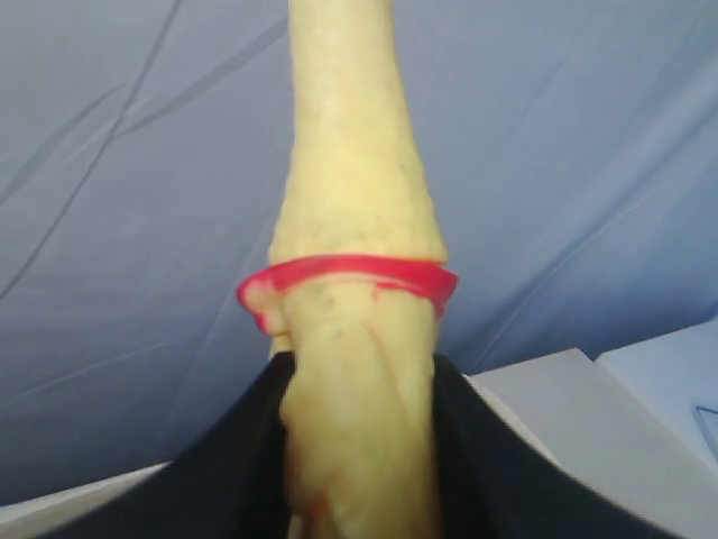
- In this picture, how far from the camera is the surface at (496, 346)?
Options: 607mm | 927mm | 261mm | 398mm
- 927mm
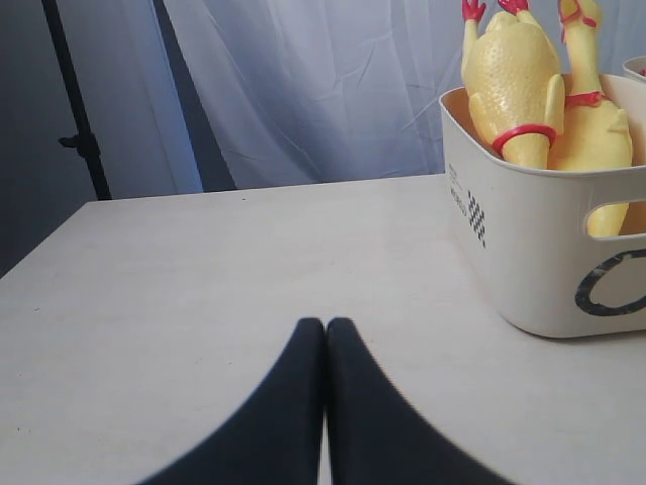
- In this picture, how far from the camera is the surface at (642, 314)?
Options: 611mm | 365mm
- 365mm
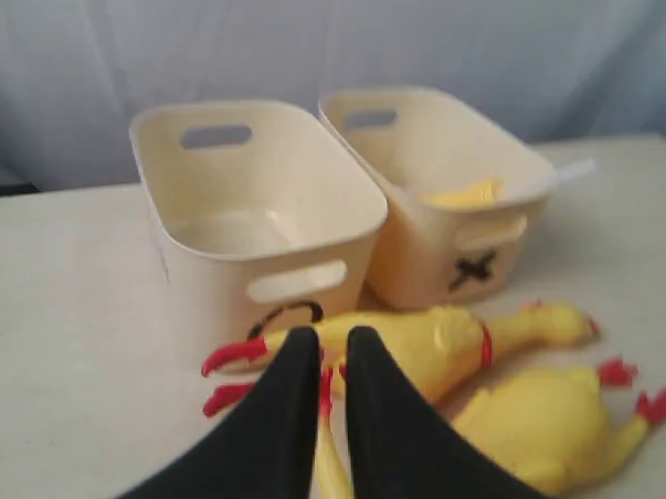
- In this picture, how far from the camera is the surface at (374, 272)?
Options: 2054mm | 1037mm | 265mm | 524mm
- 524mm
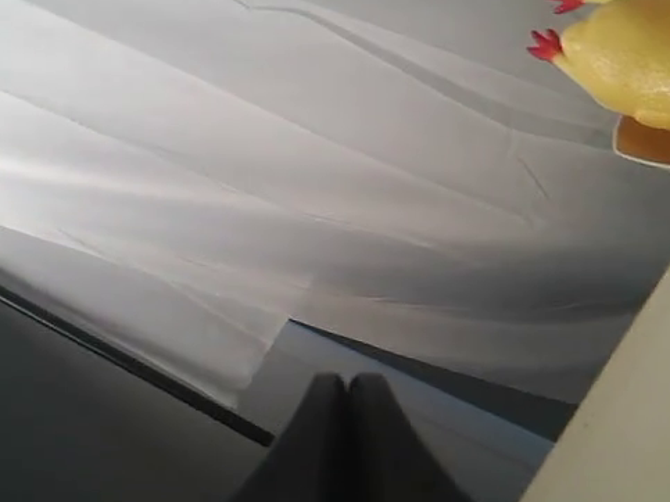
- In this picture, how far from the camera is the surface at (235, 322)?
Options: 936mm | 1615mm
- 936mm
